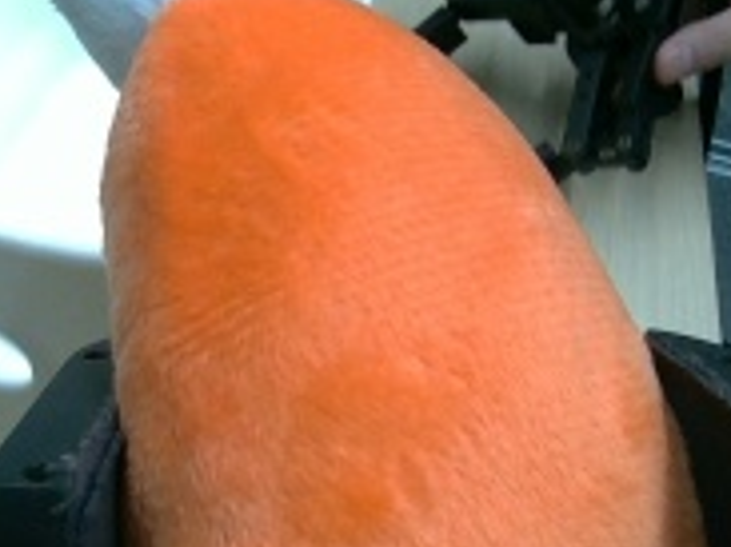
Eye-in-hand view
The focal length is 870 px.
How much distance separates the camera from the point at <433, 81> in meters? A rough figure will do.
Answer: 0.09 metres
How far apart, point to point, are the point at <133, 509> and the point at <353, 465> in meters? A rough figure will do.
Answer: 0.02 metres
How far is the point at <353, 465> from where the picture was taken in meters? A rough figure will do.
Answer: 0.07 metres
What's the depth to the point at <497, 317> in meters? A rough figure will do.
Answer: 0.08 metres
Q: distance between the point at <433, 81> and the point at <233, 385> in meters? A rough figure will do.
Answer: 0.04 metres
